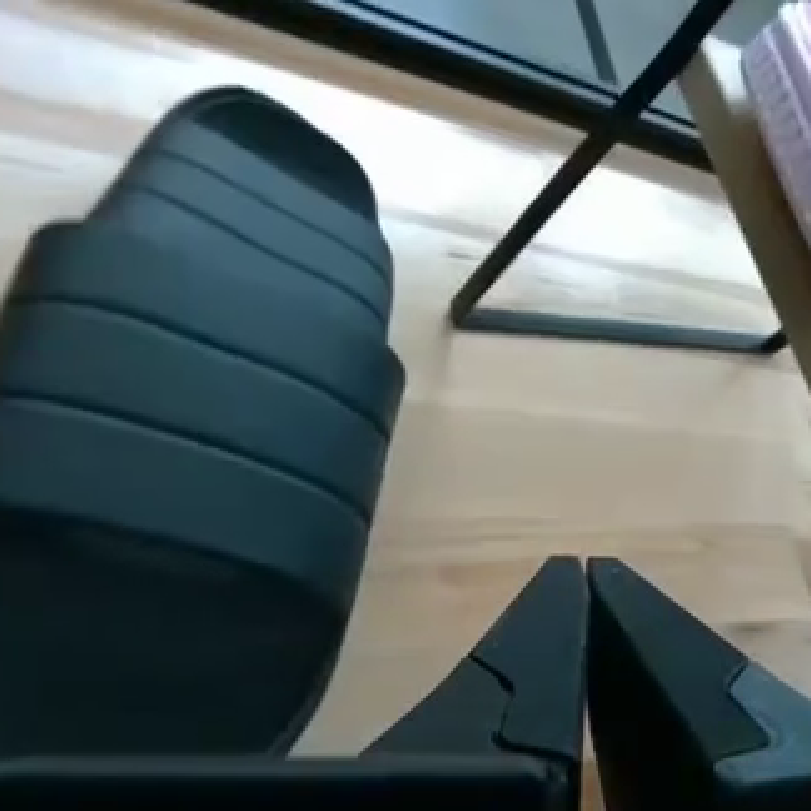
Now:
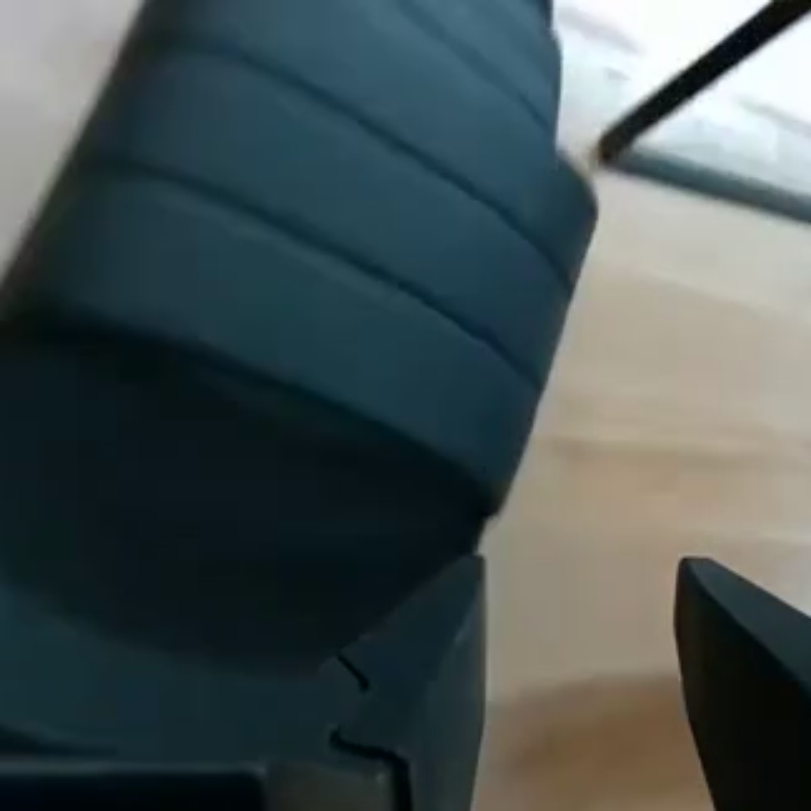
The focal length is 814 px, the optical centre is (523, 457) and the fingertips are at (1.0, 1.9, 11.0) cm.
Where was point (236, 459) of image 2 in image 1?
[115, 602]
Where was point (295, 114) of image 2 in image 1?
[133, 337]
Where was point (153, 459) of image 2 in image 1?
[45, 610]
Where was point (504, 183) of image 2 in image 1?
[315, 361]
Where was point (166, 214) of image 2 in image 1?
[38, 421]
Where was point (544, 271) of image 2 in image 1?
[360, 424]
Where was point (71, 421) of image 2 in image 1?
out of view
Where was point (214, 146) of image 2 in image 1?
[67, 369]
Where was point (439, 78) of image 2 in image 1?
[251, 292]
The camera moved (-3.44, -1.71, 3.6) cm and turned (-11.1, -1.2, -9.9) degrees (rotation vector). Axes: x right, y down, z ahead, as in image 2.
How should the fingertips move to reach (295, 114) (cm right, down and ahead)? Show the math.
Match in image 1: (133, 337)
Lens distortion: small
Corrected for the turn = (133, 337) rotated by (11.1, 1.2, 9.9) degrees = (174, 103)
Parallax in x = 174 - 295 = -121 px
Pixels from centre = 174 - 523 = -349 px
Depth = (focal length × move right - pixels from centre × move ahead) / parallax = (814 × (-3.44) - (-349) × 3.6) / (-121) = (-2800.16 - (-1256.4)) / (-121) = -1543.76 / (-121) = 12.8 cm
Right of the camera = (x - centre x) × depth / focal length = (295 - 523) × 12.8 / 814 = -3.6 cm
Down from the camera = (y - centre y) × depth / focal length = (114 - 457) × 12.8 / 814 = -5.4 cm
Offset = (right, down, depth) - fingertips = (-3.6, -5.4, 12.8) - (1.0, 1.9, 11.0) = (-4.6, -7.3, 1.8) cm
Between the fingers? no
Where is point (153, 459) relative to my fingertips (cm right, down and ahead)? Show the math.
Match in image 1: (45, 610)
Lens distortion: small
Corrected for the turn = (45, 610) rotated by (11.1, 1.2, 9.9) degrees = (66, 370)
Parallax in y = 370 - 459 = -89 px
Pixels from centre = 370 - 457 = -87 px
Depth = (focal length × move down - pixels from centre × move ahead) / parallax = (814 × (-1.71) - (-87) × 3.6) / (-89) = (-1391.94 - (-313.2)) / (-89) = -1078.74 / (-89) = 12.1 cm
Right of the camera = (x - centre x) × depth / focal length = (153 - 523) × 12.1 / 814 = -5.5 cm
Down from the camera = (y - centre y) × depth / focal length = (459 - 457) × 12.1 / 814 = 0.0 cm
Offset = (right, down, depth) - fingertips = (-5.5, 0.0, 12.1) - (1.0, 1.9, 11.0) = (-6.5, -1.9, 1.1) cm
Between the fingers? no
